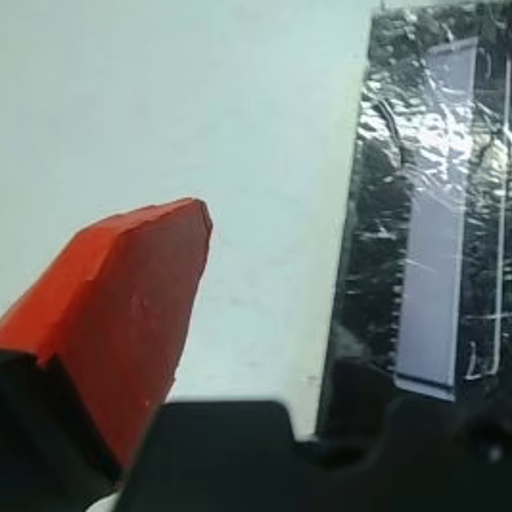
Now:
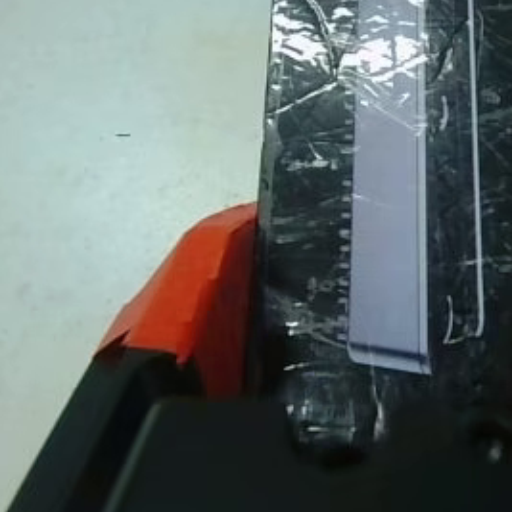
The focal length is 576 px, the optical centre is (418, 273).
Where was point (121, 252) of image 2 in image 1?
[272, 1]
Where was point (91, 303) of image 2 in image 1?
[247, 31]
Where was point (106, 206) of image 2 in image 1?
out of view
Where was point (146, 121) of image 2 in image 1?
out of view
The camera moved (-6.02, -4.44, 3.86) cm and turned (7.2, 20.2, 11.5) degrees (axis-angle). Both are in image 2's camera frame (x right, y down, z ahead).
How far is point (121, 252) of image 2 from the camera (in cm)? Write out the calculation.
In image 1: (272, 1)
Lens distortion: small
With the camera's turn undone = (272, 1) rotated by (-7.2, -20.2, -11.5) degrees = (-16, 104)
Parallax in y = 104 − 252 = -148 px
Pixels from centre = 104 − 273 = -169 px
Depth = (focal length × move down − pixels from centre × move ahead) / parallax = (576 × (-4.44) − (-169) × 3.86) / (-148) = (-2557.44 − (-652.34)) / (-148) = -1905.1 / (-148) = 12.9 cm
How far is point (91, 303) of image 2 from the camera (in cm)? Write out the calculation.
In image 1: (247, 31)
Lens distortion: small
With the camera's turn undone = (247, 31) rotated by (-7.2, -20.2, -11.5) degrees = (-45, 139)
Parallax in y = 139 − 303 = -164 px
Pixels from centre = 139 − 273 = -134 px
Depth = (focal length × move down − pixels from centre × move ahead) / parallax = (576 × (-4.44) − (-134) × 3.86) / (-164) = (-2557.44 − (-517.24)) / (-164) = -2040.2 / (-164) = 12.4 cm
